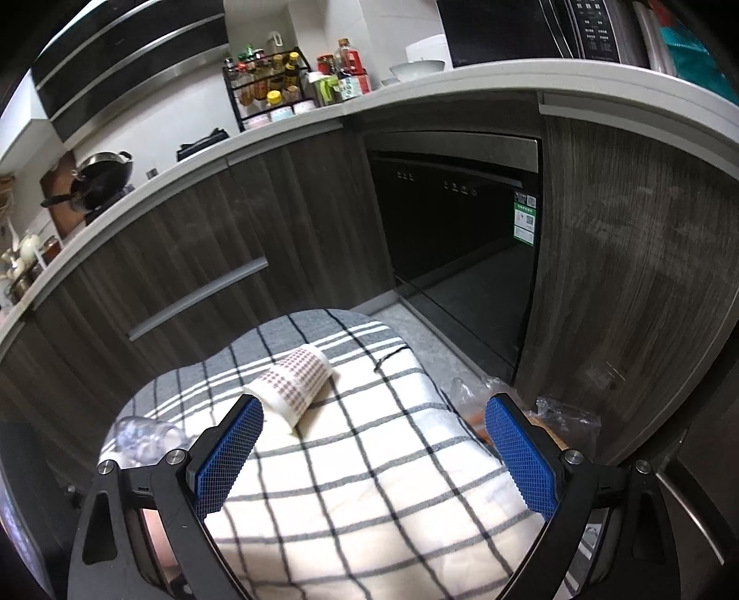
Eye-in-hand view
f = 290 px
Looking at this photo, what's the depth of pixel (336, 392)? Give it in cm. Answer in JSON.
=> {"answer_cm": 34.7}
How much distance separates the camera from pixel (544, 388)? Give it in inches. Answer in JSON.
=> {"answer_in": 21.1}
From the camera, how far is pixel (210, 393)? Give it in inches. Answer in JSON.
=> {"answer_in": 15.1}
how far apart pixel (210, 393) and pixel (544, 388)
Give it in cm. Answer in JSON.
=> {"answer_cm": 65.4}
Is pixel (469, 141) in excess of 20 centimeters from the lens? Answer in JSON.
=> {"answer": true}
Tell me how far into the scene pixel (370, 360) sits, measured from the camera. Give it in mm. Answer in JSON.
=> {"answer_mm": 375}
